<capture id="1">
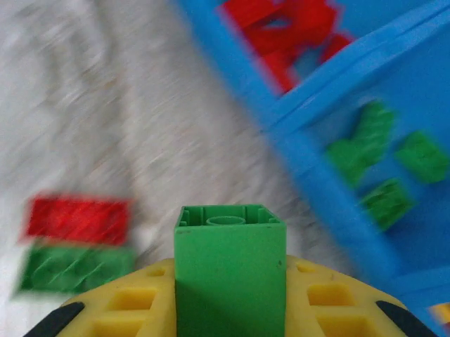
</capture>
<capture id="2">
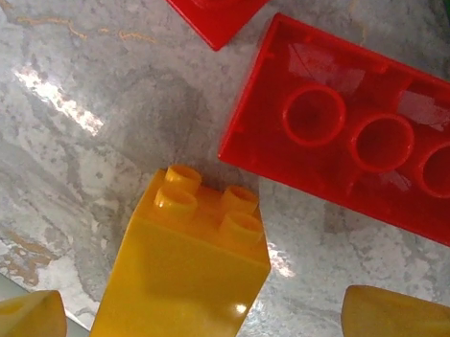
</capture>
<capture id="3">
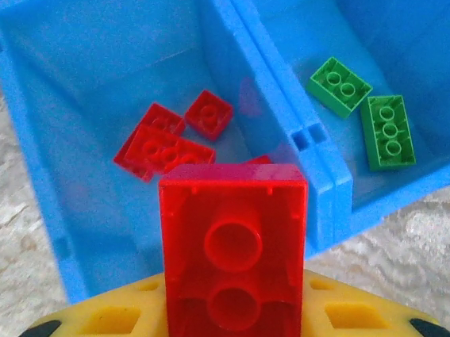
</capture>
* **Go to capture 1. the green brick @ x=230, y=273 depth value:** 7.2 cm
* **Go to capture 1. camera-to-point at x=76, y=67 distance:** 23.5 cm
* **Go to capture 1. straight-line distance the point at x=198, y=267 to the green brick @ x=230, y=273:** 0.9 cm
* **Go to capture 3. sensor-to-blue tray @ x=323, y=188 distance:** 16.8 cm
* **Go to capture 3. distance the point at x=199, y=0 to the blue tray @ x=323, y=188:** 17.1 cm
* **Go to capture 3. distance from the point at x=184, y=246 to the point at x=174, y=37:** 26.1 cm
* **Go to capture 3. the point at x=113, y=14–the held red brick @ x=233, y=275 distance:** 23.8 cm
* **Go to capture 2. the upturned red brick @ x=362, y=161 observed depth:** 8.2 cm
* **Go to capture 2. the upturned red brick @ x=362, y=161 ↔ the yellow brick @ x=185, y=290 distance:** 4.7 cm
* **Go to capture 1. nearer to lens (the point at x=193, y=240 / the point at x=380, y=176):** the point at x=193, y=240
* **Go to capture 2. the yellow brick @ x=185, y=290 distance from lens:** 8.1 cm
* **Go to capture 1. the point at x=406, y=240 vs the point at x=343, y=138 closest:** the point at x=406, y=240
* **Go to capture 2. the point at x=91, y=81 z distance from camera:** 9.8 cm
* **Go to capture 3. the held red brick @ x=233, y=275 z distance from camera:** 7.1 cm
